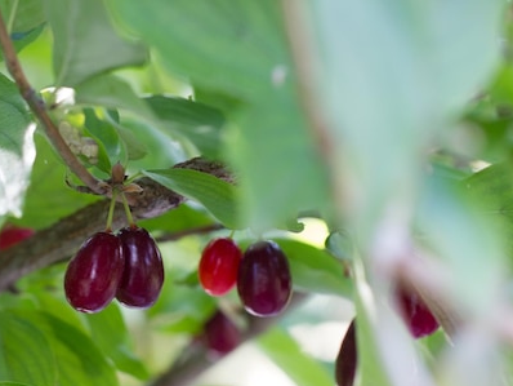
Need depth of the brown branch at (34,261) from the camera.
32 cm.
need width of the cornelian cherry fruit at (94,273)
1 cm.
